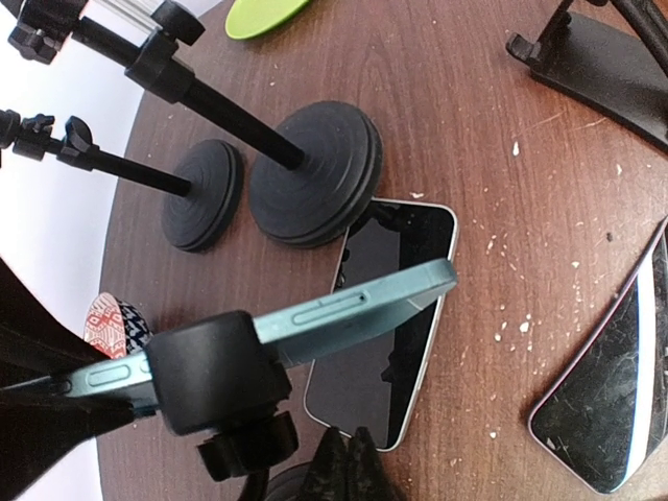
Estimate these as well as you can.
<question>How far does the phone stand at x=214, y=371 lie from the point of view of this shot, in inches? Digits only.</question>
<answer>2.6</answer>
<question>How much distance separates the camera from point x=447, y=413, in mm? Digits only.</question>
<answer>180</answer>
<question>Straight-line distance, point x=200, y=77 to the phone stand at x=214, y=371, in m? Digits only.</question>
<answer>0.442</answer>
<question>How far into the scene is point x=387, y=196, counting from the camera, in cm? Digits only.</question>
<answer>22.4</answer>
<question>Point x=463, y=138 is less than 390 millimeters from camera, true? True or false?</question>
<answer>true</answer>
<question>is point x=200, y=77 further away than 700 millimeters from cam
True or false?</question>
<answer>false</answer>
